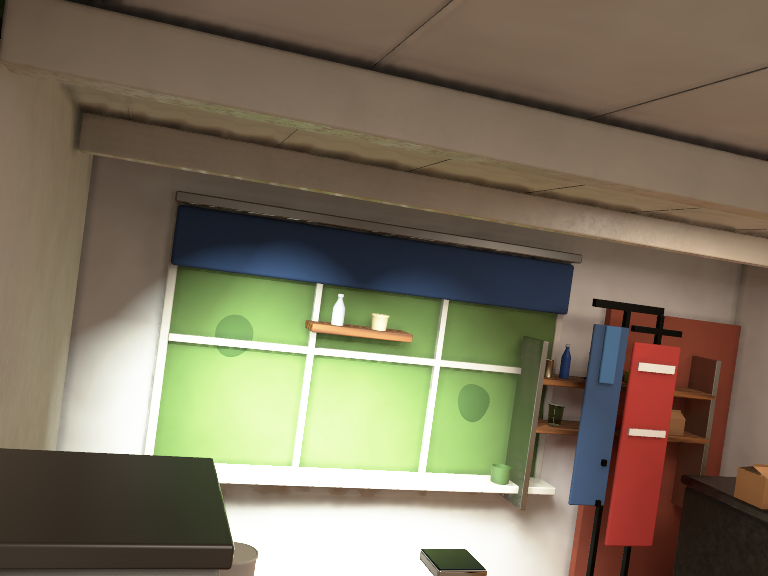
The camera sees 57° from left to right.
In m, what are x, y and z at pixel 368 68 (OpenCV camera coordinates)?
(-0.040, -0.568, 1.814)

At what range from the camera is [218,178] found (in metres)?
3.938

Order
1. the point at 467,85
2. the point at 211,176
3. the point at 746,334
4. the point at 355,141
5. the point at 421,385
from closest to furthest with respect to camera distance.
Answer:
the point at 467,85 → the point at 355,141 → the point at 211,176 → the point at 421,385 → the point at 746,334

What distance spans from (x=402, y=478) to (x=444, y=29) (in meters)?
3.203

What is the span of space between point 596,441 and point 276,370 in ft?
6.453

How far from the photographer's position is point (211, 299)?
3924 millimetres

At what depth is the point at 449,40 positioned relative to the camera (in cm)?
152.0

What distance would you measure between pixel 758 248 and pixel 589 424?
1.407 meters

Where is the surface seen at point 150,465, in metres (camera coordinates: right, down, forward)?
(-0.685, 0.520, 2.056)

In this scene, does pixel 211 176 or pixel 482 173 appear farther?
pixel 211 176

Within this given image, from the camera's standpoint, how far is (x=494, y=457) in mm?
4523

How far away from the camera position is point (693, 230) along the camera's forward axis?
389.5cm

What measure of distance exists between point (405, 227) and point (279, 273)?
0.787 metres

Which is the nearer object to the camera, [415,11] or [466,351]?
[415,11]

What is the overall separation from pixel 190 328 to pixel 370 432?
1.242m

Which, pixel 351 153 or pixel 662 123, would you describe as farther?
pixel 351 153

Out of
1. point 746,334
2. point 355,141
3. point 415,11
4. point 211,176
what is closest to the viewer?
point 415,11

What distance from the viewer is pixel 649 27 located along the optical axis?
1303mm

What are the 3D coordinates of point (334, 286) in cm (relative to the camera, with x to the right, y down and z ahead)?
(-29.2, -0.9, 413.3)

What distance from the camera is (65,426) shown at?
3777 millimetres

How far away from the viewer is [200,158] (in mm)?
3077

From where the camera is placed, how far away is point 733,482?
4331 mm

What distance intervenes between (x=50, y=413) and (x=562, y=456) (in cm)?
316.5
